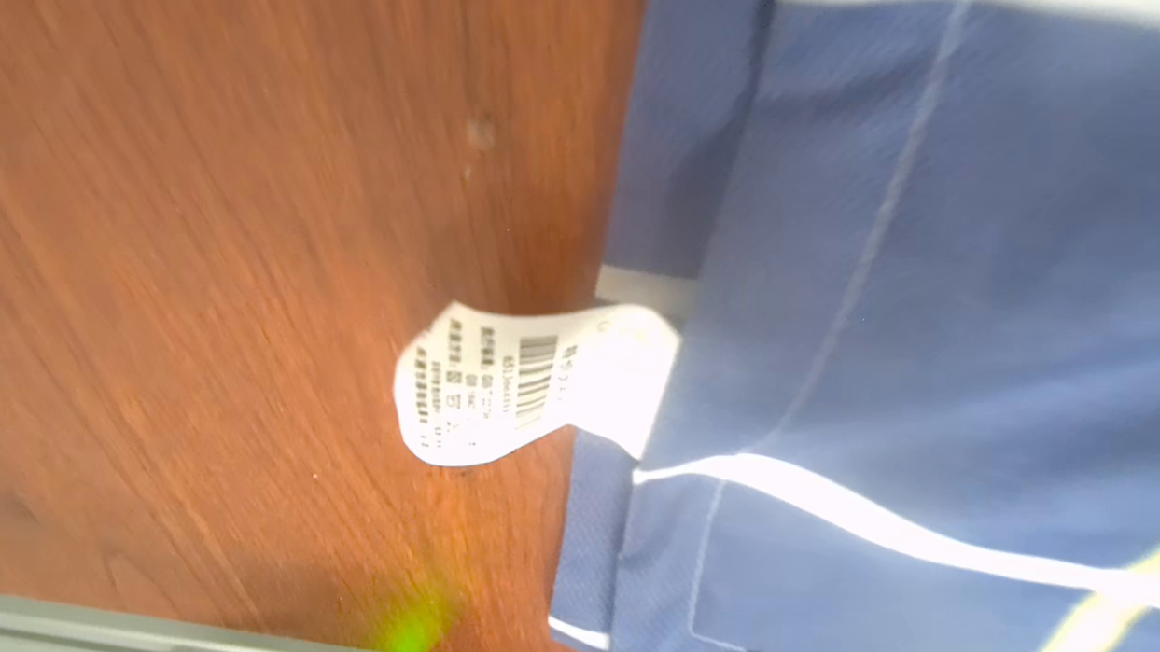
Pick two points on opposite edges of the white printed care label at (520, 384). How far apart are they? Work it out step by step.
True size ≈ 5.7 cm
Edge pixels: (395, 383), (663, 387)
Size in the image = √((663 − 395)² + (387 − 383)²) = 268 px
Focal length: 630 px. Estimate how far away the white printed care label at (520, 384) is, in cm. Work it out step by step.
Distance = focal length × true size / size in the image = 630 × 5.7 / 268 = 13.4 cm
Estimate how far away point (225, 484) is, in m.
0.200
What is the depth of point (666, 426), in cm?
14.8
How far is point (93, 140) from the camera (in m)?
0.144
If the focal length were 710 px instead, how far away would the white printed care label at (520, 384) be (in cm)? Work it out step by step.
Distance = focal length × true size / size in the image = 710 × 5.7 / 268 = 15.1 cm
